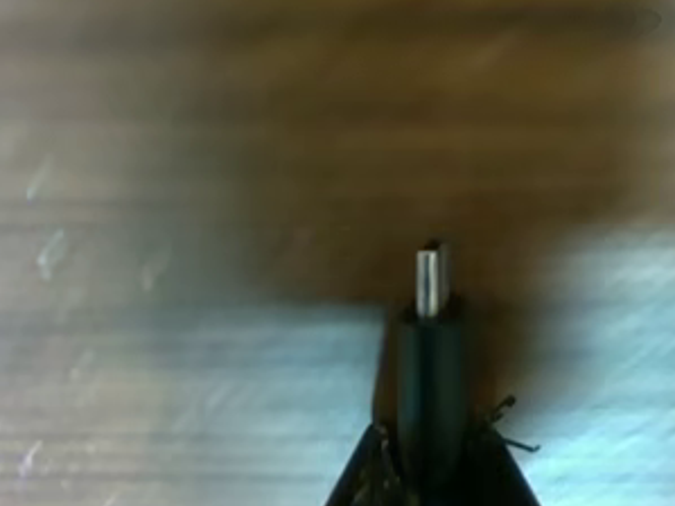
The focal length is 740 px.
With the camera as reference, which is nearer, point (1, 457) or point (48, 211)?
point (48, 211)

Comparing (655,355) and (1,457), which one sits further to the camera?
(1,457)

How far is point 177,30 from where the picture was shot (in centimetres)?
7.8

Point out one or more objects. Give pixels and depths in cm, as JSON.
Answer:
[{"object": "charger", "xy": [430, 364], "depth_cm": 8.3}]

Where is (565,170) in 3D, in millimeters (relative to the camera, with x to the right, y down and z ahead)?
(25, -9, 77)

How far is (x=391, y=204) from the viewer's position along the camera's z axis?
8.3cm

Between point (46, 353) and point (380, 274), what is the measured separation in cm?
4.7

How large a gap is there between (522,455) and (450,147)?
0.045 meters

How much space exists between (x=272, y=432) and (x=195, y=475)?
1.5 centimetres

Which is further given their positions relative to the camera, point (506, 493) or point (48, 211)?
point (48, 211)

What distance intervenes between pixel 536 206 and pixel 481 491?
0.100 ft

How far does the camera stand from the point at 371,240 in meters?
0.086

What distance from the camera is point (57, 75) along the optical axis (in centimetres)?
8.4

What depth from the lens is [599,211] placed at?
0.079 metres

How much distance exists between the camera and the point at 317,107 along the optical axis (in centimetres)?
7.9

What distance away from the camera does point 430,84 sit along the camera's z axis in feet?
0.248

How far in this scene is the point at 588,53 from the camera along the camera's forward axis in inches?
2.78

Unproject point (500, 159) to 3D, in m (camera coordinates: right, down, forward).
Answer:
(0.018, -0.010, 0.078)
